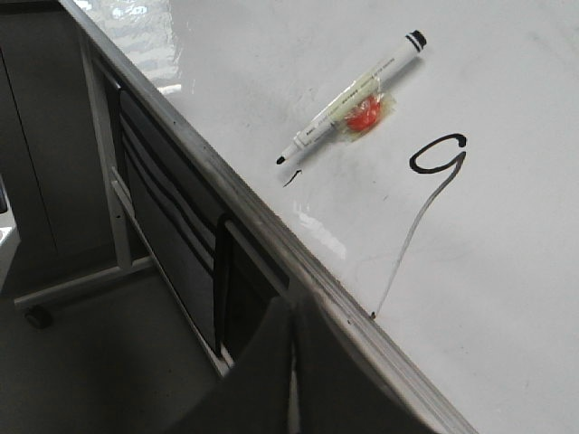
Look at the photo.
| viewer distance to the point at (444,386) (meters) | 0.246 |
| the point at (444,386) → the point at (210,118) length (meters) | 0.316 |
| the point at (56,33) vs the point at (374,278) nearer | point at (374,278) |
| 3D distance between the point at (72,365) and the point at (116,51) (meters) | 0.871 |
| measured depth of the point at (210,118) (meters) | 0.440 |
